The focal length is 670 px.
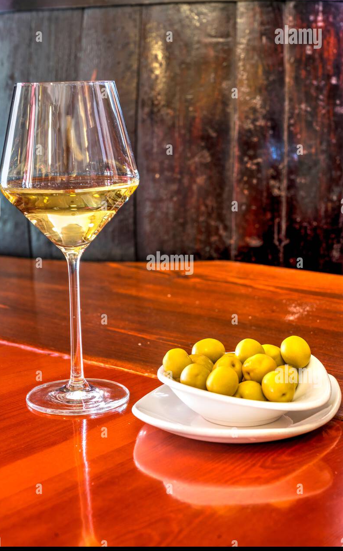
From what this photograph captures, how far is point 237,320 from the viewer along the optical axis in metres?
0.90

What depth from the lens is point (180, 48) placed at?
1686 mm

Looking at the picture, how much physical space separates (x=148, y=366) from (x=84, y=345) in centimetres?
12

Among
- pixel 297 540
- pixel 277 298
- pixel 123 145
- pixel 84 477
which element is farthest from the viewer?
pixel 277 298

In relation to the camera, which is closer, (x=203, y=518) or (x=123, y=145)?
(x=203, y=518)

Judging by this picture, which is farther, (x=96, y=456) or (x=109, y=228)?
(x=109, y=228)

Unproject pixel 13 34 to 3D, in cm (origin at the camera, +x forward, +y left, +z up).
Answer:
(181, 42, 65)

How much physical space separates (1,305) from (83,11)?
102 centimetres

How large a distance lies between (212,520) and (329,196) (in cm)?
141

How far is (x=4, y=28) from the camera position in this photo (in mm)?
1813

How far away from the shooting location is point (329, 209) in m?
1.72

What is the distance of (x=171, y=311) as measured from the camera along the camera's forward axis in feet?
3.13

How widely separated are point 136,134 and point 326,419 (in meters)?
1.35

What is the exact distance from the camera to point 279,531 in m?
0.39

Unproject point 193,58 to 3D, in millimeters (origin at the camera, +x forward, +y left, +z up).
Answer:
(1681, -55, 541)

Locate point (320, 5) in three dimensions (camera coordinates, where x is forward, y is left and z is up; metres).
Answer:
(1.64, -0.36, 0.66)

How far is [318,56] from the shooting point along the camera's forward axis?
1658 millimetres

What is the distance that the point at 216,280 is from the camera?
45.9 inches

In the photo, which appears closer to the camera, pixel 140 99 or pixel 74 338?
pixel 74 338

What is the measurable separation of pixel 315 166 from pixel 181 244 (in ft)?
1.31

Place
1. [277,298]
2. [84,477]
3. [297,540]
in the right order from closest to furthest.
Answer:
[297,540] → [84,477] → [277,298]

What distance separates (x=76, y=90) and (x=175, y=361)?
0.79 ft

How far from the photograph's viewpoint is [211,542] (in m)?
0.38
